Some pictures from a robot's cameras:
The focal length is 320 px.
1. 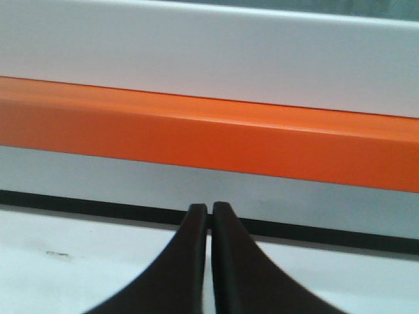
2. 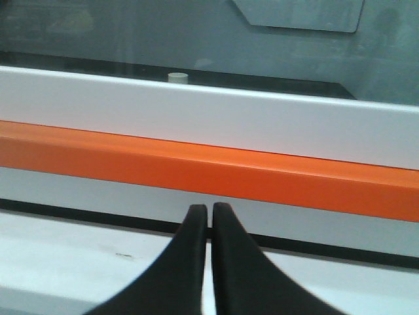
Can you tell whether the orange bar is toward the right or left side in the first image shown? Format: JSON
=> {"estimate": "right"}
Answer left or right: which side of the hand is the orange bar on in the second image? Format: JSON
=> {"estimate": "right"}
